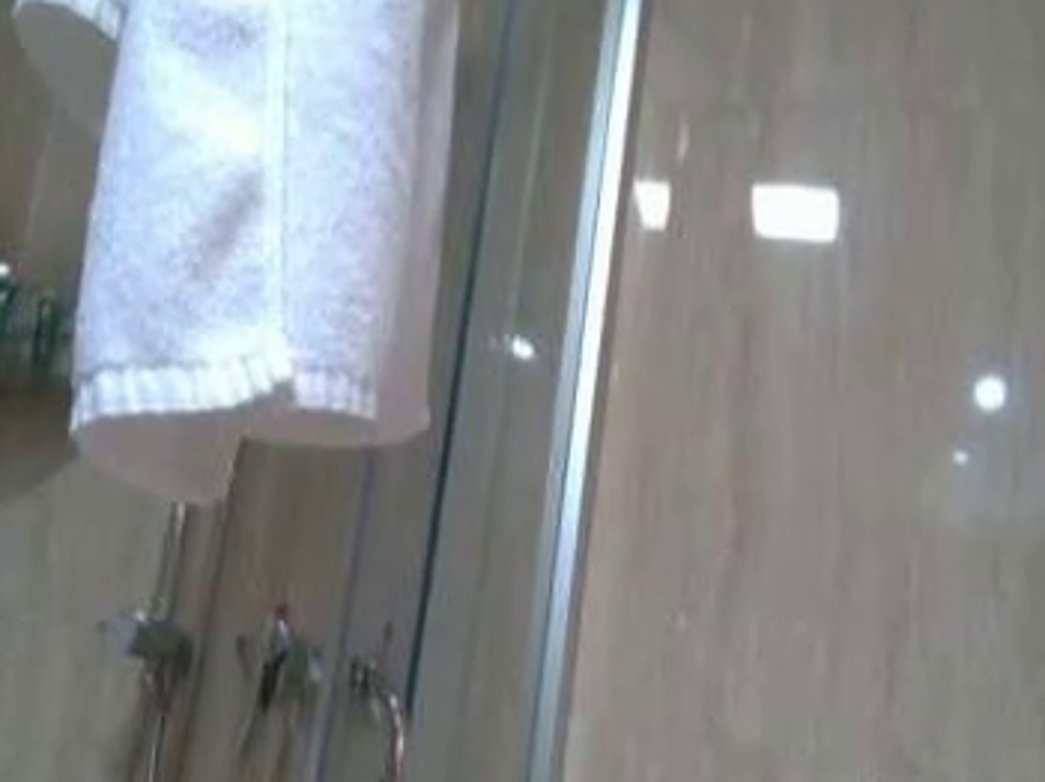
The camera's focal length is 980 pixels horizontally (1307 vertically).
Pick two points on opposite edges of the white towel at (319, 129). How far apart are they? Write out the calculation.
Physical span ≈ 17.3 cm
Edge pixels: (111, 113), (445, 140)
Apparent span = sqrt((445 - 111)^2 + (140 - 113)^2) = 335 px
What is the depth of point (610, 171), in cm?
118.3
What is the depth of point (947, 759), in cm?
100.2
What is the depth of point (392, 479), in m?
0.740
